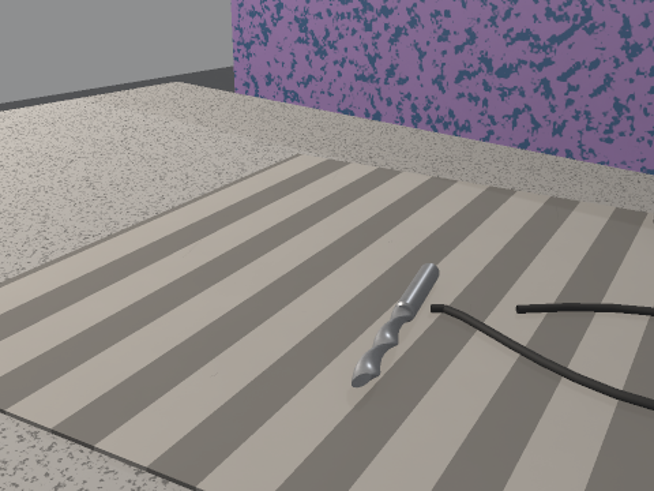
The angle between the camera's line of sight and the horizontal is 22°.
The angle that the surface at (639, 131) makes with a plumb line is 0°.
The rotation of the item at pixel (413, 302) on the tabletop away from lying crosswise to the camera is 69°.
